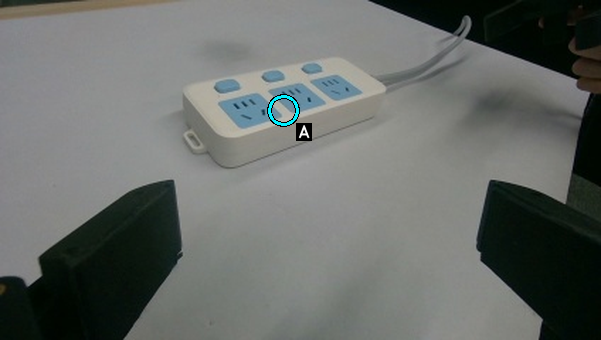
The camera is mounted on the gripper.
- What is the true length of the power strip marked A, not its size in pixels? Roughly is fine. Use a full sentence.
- Based on the photo, the length of the power strip marked A is estimated at 0.17 m.
